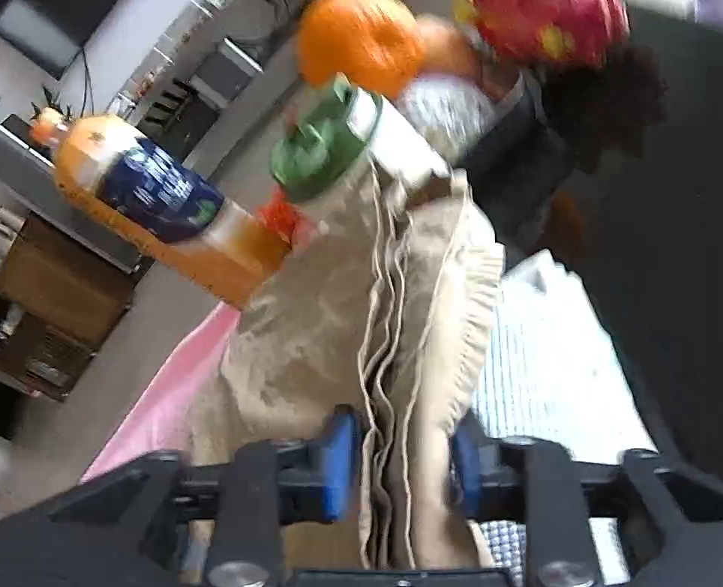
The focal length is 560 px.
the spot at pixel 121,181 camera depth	40.3 cm
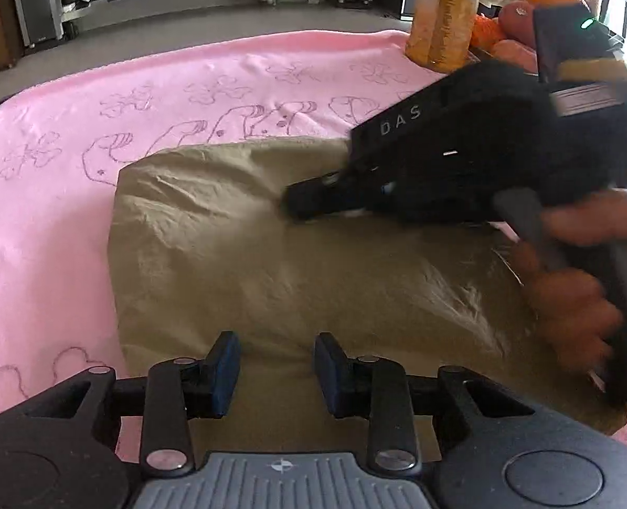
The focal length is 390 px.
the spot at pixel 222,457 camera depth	6.2 cm
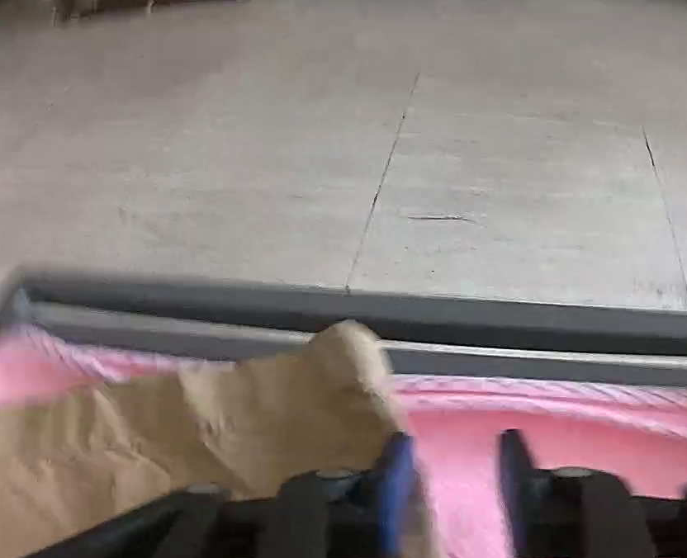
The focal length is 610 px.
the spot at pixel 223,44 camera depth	150.7 cm
